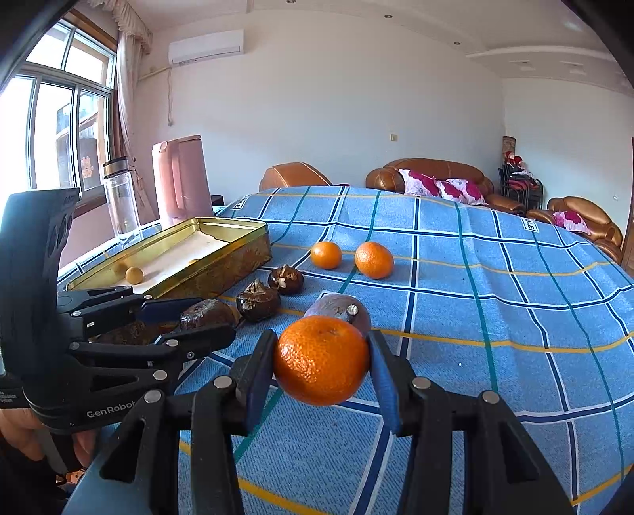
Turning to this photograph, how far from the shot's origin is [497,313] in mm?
201

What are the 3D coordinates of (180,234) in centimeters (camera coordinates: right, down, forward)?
(-25.9, -7.0, 39.3)

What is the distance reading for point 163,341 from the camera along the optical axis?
0.111m

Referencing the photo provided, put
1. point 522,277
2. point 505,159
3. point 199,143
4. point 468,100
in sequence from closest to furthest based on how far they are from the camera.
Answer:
point 522,277 < point 199,143 < point 468,100 < point 505,159

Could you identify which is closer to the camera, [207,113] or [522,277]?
[522,277]

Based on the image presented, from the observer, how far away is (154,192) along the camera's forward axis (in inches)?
80.36

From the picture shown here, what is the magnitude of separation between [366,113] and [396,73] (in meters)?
0.768

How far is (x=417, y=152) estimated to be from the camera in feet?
8.767

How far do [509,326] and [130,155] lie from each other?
2656 mm

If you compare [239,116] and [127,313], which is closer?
[127,313]

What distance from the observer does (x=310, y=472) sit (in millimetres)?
101

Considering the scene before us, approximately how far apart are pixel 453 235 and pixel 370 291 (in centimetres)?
20.3

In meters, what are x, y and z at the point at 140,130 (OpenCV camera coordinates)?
(-1.882, -1.486, 1.686)

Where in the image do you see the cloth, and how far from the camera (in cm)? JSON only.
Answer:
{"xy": [495, 277], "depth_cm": 26.3}

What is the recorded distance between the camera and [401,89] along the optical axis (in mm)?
2244

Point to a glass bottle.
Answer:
(121, 198)

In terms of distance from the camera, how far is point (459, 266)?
11.85 inches

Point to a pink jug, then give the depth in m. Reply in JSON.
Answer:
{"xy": [180, 178], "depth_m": 0.420}

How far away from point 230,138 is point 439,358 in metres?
2.599

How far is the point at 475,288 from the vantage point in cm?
24.7
